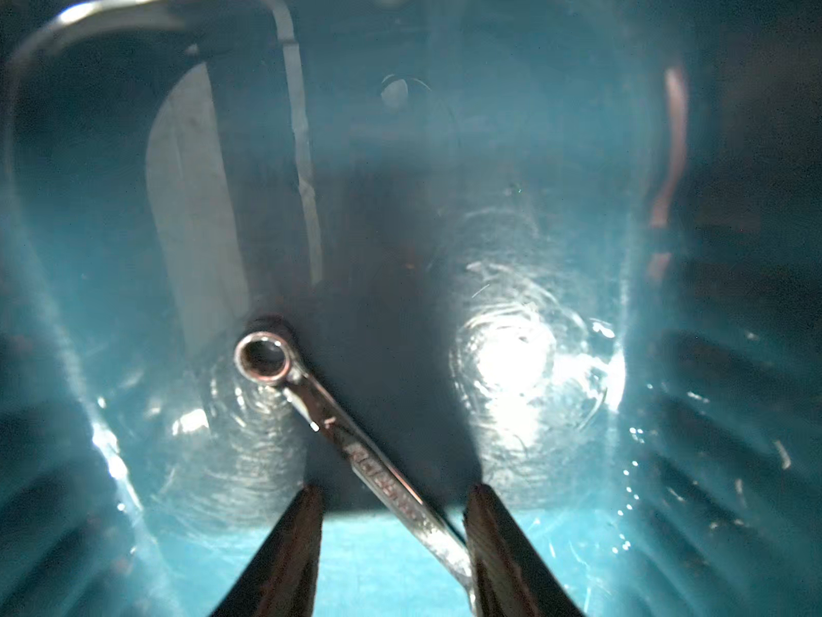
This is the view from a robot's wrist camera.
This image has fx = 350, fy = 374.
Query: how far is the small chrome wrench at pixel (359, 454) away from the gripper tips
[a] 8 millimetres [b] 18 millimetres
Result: [b] 18 millimetres
